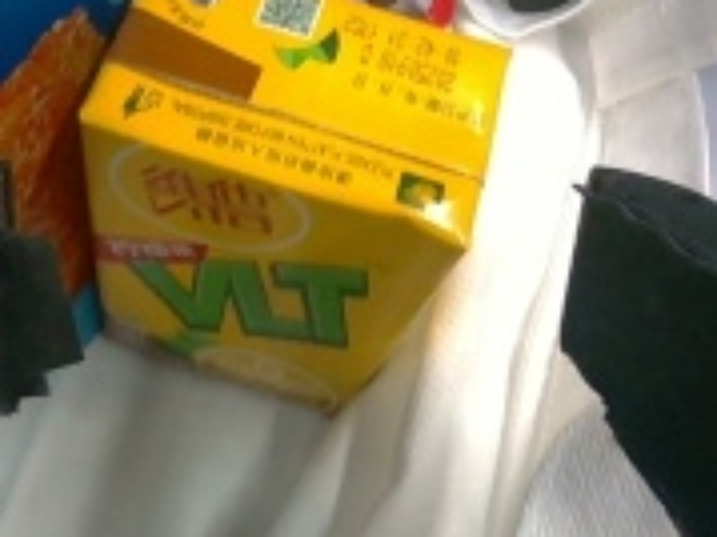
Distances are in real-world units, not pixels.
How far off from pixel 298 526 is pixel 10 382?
0.097 m

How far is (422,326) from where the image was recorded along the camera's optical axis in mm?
185

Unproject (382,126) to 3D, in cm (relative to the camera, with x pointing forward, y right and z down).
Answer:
(13.8, 0.3, -2.3)

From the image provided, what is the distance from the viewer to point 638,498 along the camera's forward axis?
12.2 cm

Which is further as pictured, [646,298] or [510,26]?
[510,26]

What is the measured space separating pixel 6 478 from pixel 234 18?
128 mm

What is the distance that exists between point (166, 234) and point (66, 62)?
0.118ft

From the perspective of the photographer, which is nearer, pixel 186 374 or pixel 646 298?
pixel 646 298

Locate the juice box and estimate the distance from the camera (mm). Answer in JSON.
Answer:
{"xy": [290, 178], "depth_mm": 133}

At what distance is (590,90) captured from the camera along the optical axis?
248mm

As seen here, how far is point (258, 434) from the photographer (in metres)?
0.222

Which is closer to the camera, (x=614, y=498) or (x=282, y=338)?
(x=614, y=498)

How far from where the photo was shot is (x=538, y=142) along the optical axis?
22.7 cm

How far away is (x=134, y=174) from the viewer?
140 mm

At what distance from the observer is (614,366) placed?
0.098m

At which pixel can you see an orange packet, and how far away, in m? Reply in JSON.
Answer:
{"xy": [30, 118], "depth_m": 0.139}

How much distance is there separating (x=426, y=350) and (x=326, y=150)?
0.196ft

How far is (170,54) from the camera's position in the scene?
13.6 centimetres

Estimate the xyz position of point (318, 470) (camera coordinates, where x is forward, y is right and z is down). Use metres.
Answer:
(0.185, -0.009, 0.042)
